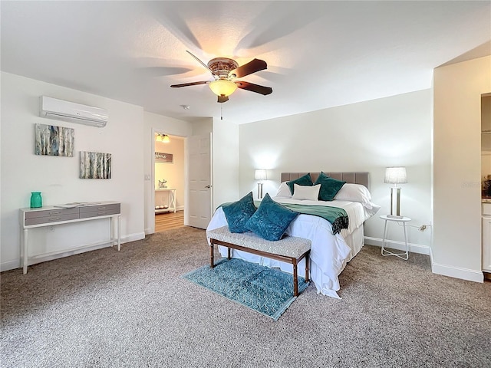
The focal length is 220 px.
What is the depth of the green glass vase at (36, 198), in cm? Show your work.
Edge pixels: (36, 191), (36, 208)
Physical span: about 23.7 cm
Span in pixels = 208 - 191 = 17 px
Distance from the camera = focal length * physical span / span in pixels = 220 * 23.7 / 17 = 306.7 cm
